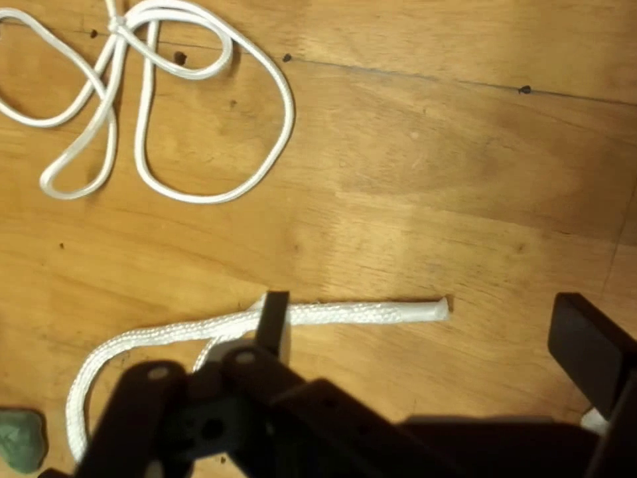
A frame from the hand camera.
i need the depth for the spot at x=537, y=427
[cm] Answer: about 9.4 cm
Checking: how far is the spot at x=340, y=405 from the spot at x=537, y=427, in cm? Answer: about 3.9 cm
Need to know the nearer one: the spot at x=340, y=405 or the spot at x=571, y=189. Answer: the spot at x=340, y=405
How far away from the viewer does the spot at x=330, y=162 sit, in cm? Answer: about 31.8 cm
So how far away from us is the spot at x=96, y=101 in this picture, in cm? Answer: about 36.2 cm
